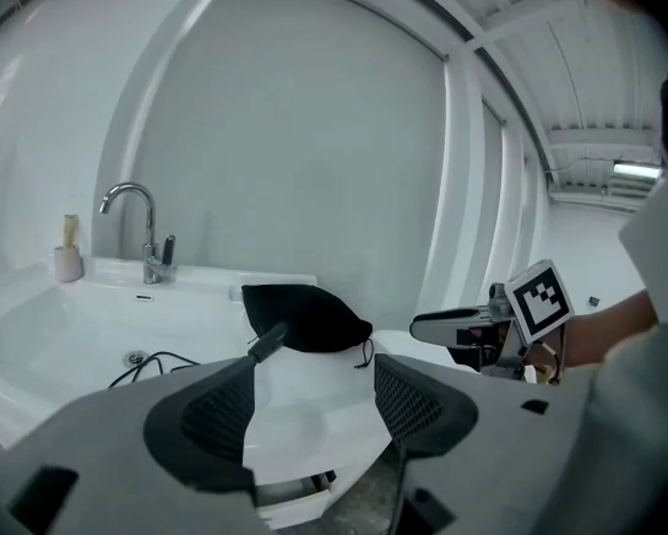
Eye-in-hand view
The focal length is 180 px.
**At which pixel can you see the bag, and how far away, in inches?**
x=303, y=315, 13.7 in

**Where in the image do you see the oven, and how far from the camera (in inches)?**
I can't see the oven here.

